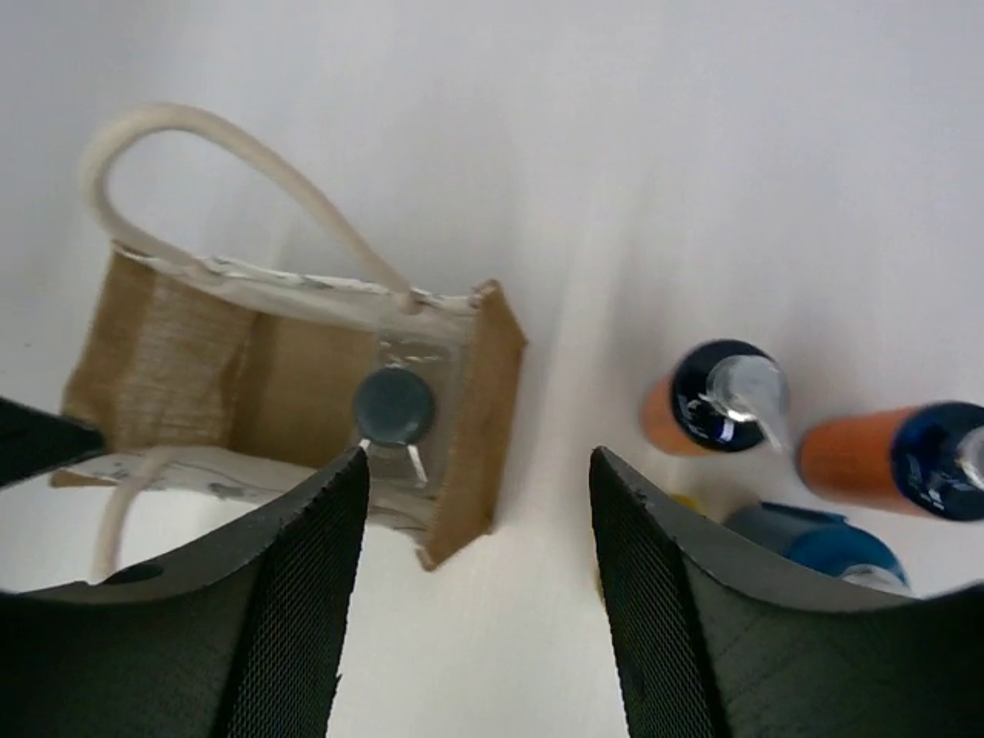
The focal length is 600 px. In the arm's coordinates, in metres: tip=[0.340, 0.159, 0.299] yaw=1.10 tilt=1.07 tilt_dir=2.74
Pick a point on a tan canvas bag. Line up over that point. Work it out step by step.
Tan canvas bag: at (223, 368)
Going straight down, the gripper lands at: (534, 479)
Gap right in the picture ~ -0.207 m
Gap up in the picture ~ 0.074 m
Picture right, in the arm's axes = (cos(yaw), sin(yaw)) = (cos(1.10), sin(1.10)) = (0.454, 0.891)
Picture up, in the arm's axes = (-sin(yaw), cos(yaw)) = (-0.891, 0.454)
Move = gap right * picture right + gap up * picture up = -0.207 * (0.454, 0.891) + 0.074 * (-0.891, 0.454) = (-0.160, -0.151) m
Goal = tip + move = (0.340, 0.159) + (-0.160, -0.151) = (0.180, 0.008) m
Distance to move = sqrt((-0.160)**2 + (-0.151)**2) = 0.220 m
Lined up already (within 0.02 m)? 0.220 >= 0.02, so no
